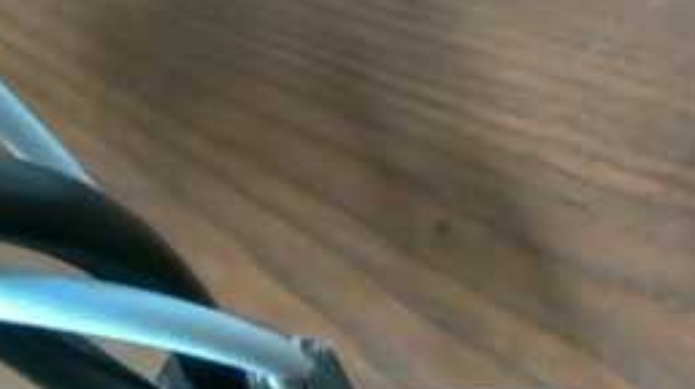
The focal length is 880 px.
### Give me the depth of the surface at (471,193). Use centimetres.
Approximately 27.0 cm.

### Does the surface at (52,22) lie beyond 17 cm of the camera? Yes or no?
yes

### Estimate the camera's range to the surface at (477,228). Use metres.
About 0.265 m from the camera.

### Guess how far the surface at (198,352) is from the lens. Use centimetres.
Somewhere near 8.1 cm.

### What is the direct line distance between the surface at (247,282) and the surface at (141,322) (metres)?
My estimate is 0.208 m.

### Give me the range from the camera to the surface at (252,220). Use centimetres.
29.0 cm or so.

